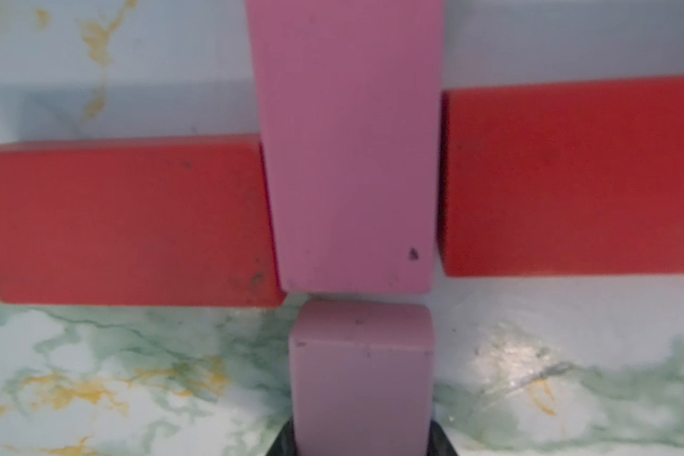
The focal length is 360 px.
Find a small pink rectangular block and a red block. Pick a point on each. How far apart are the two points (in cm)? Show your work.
Small pink rectangular block: pixel (360, 346), depth ~ 7.2 cm
Red block: pixel (135, 222), depth ~ 6.6 cm
Gap across the image ~ 4.8 cm
Depth gap = 7.2 - 6.6 = 0.6 cm
Straight-line distance = sqrt(gap across the image**2 + depth gap**2) = sqrt(4.8**2 + 0.6**2) = 4.8 cm
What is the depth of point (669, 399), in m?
0.088
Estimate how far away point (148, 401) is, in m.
0.100
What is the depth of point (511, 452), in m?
0.096
